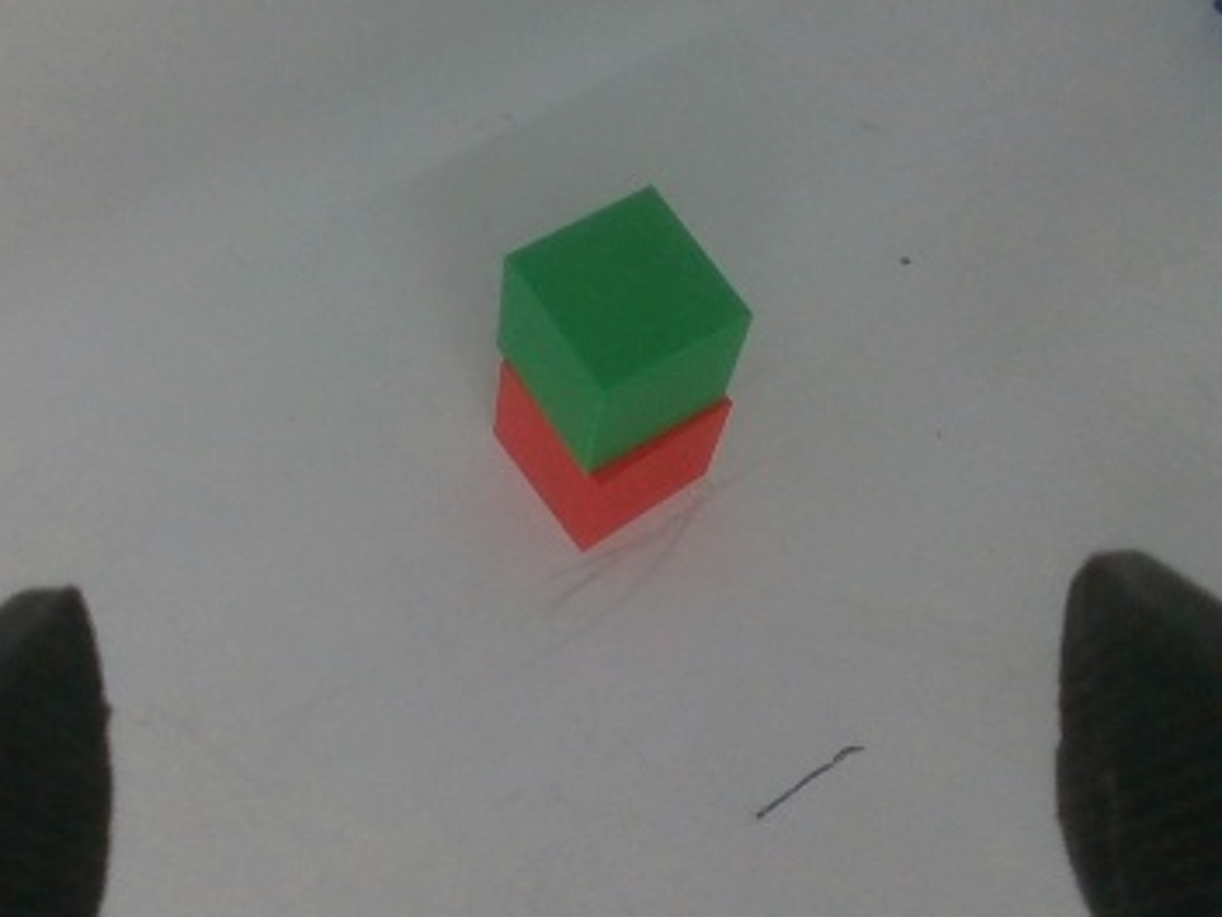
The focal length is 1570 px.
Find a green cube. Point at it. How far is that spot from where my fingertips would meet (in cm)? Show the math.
Where the fingertips would meet: pixel (611, 677), depth ~ 11.9 cm
Green cube: pixel (626, 321), depth ~ 41.6 cm
Ahead = object depth - fingertip depth = 41.6 - 11.9 = 29.7 cm
Right of the fingertips ~ 1.3 cm
Down from the fingertips ~ -2.3 cm
Straight-line distance = sqrt(ahead**2 + right**2 + down**2) = sqrt(29.7**2 + 1.3**2 + (-2.3)**2) = 29.8 cm
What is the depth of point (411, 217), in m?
0.568
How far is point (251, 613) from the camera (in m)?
0.483
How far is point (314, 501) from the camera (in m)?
0.505
